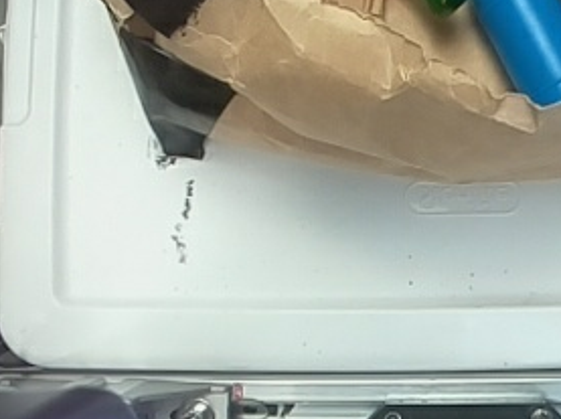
How far from the camera would you say the bottle at pixel (519, 1) is?
Options: 25 cm | 12 cm

25 cm

what is distance of the white lid at pixel (472, 256) to the camera
Options: 40 cm | 27 cm | 19 cm

27 cm

How far back from the lens is the spot at (343, 343)?
Options: 28 cm | 61 cm | 13 cm | 6 cm

28 cm

Need depth of the spot at (383, 371) from the camera.
Options: 16 cm | 5 cm | 28 cm | 9 cm

28 cm

The spot at (219, 298) is how far from the camera?
Options: 13 cm | 29 cm

29 cm

